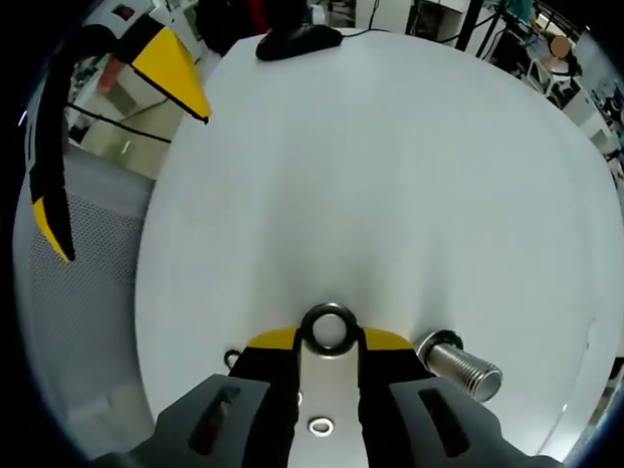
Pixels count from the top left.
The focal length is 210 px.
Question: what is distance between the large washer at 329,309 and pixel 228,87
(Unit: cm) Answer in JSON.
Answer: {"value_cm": 24.6}

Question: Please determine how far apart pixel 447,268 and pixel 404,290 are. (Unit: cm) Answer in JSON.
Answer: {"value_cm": 3.6}

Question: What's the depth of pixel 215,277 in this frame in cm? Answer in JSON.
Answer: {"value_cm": 13.8}

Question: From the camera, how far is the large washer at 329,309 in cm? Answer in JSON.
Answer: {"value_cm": 12.5}

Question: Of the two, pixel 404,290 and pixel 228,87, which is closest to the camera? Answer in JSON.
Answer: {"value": "pixel 404,290"}

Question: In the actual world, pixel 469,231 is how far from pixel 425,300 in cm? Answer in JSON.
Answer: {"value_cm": 6.3}

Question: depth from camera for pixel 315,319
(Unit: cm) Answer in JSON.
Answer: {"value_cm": 12.4}

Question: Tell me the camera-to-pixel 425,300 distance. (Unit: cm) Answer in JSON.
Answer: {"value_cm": 12.0}

